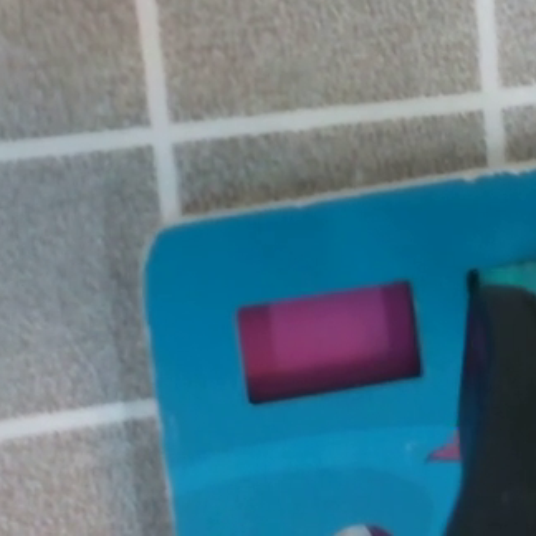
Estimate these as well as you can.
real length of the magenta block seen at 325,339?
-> 1 inch
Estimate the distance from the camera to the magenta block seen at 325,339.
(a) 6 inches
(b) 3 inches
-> a
